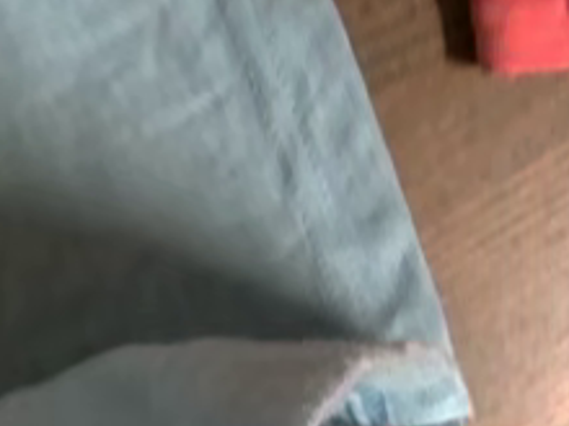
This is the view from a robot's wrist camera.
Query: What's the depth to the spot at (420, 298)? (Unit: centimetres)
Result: approximately 18.5 centimetres
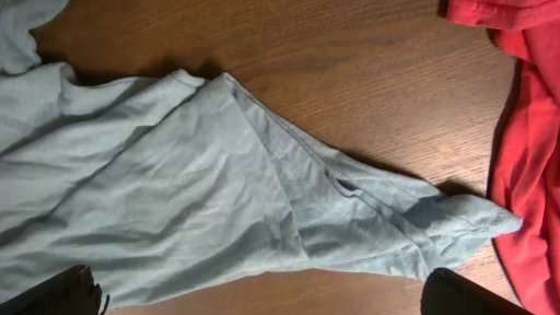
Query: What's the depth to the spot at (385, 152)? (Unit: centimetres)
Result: approximately 27.0 centimetres
